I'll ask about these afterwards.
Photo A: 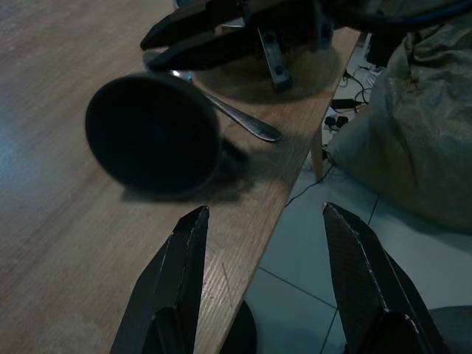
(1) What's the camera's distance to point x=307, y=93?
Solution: 29.3 cm.
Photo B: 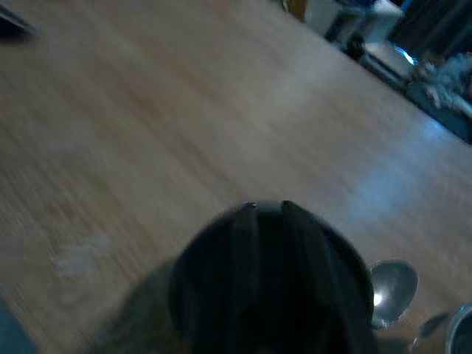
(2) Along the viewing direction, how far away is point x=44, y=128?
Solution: 20.4 cm.
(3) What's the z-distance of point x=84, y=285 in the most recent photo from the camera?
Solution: 15.2 cm.
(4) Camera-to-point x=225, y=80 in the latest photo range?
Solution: 34.0 cm.
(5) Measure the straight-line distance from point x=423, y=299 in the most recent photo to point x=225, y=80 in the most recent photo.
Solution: 28.1 cm.
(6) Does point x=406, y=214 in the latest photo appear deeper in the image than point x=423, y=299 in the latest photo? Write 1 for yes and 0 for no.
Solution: 1
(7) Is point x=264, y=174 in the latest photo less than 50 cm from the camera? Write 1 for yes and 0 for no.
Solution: 1
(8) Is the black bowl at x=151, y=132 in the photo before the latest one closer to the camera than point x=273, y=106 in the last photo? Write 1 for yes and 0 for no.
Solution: 1
